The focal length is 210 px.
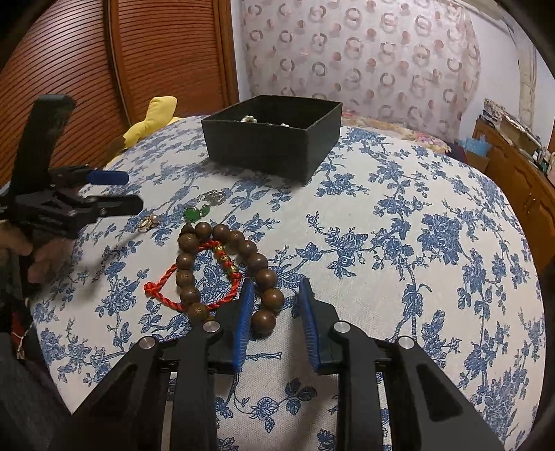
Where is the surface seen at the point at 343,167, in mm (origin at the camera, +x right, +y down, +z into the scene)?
(76, -75, 224)

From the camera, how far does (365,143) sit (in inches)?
10.51

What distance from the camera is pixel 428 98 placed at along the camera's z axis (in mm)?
1256

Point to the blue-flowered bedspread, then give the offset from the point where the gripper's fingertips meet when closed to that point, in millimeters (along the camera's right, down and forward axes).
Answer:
[399,243], offset (96, -29, 20)

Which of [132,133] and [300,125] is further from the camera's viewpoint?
[132,133]

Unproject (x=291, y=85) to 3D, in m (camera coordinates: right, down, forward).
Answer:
(0.149, -1.488, 1.776)

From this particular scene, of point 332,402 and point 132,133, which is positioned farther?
point 132,133

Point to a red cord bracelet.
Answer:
(167, 291)

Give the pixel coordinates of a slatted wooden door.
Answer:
[87, 69]

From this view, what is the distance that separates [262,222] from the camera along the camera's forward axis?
0.17 meters

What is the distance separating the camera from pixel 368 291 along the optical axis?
4.96 inches

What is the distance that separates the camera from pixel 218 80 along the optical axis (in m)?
1.05

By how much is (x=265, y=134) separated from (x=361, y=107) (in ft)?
6.63

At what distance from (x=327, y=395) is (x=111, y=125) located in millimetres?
1050

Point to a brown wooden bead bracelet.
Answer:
[222, 264]

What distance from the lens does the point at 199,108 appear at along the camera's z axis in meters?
1.02

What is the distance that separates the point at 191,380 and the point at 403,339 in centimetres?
7.8

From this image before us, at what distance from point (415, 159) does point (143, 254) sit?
341 mm

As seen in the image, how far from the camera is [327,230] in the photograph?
16.3 cm

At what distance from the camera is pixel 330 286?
0.13 metres

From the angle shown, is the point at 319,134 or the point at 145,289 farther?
the point at 319,134
